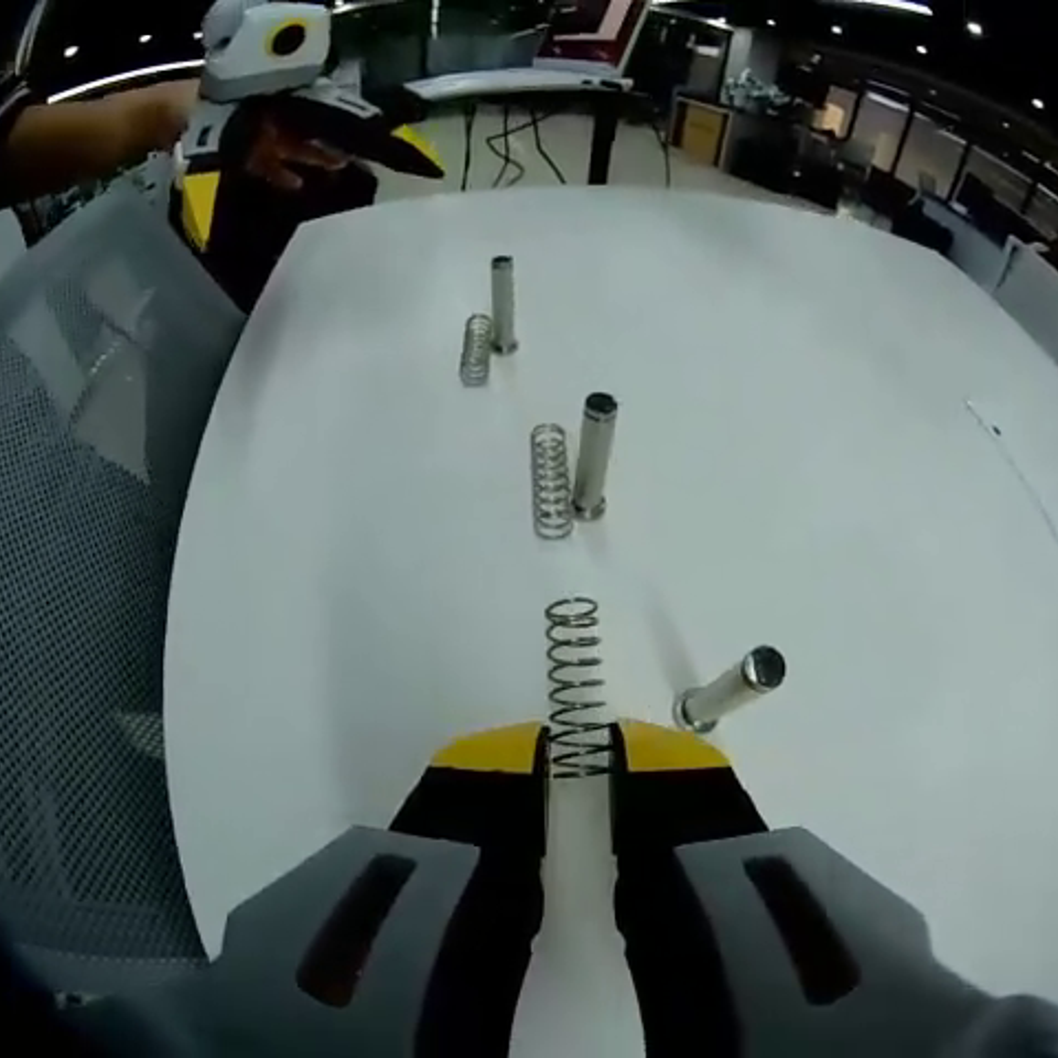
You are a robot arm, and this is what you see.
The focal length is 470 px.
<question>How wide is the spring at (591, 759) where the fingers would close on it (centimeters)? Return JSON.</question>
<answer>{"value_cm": 1.8}</answer>
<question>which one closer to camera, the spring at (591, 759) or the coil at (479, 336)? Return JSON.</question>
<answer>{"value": "spring"}</answer>
